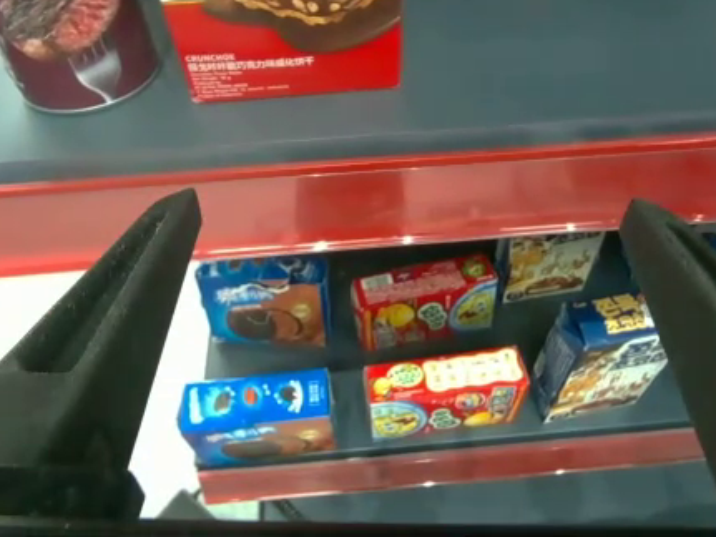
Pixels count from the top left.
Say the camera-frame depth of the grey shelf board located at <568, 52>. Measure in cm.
Seen from the camera, the grey shelf board located at <568, 52> lies at a depth of 23.9 centimeters.
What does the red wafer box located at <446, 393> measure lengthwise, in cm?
From one end to the other, the red wafer box located at <446, 393> is roughly 12.2 centimeters.
